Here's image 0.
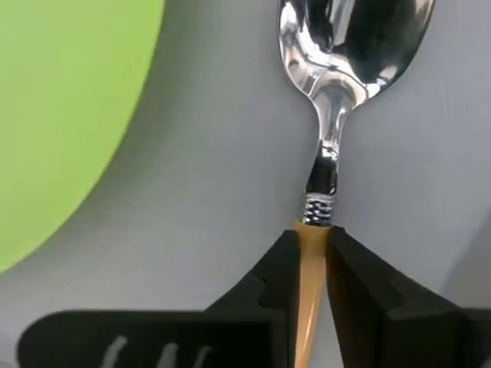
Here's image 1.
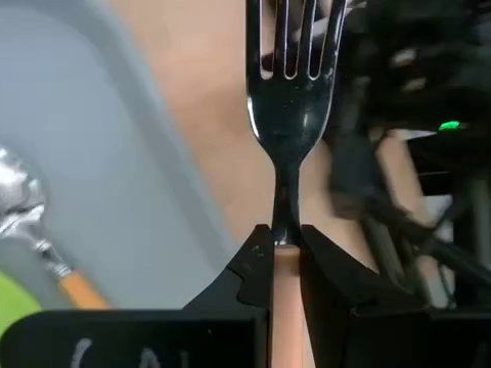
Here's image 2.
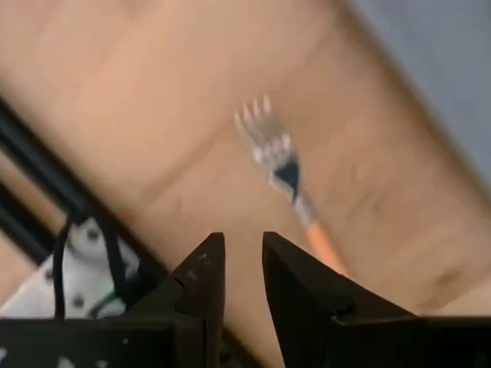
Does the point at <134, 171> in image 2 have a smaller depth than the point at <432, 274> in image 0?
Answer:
nope
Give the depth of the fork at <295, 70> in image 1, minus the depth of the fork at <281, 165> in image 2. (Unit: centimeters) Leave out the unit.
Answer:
-14.5
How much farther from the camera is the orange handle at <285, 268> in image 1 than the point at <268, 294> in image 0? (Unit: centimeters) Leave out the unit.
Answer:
2.7
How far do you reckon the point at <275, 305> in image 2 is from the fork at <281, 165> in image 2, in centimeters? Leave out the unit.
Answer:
15.9
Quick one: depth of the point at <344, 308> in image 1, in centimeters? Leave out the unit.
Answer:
5.8
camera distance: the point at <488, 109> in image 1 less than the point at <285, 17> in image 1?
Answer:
nope
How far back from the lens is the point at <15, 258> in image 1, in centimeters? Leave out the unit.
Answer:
20.9
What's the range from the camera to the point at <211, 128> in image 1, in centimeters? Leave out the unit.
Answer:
31.0
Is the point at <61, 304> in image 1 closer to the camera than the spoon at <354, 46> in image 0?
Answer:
nope
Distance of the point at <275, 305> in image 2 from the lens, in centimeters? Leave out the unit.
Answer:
9.5
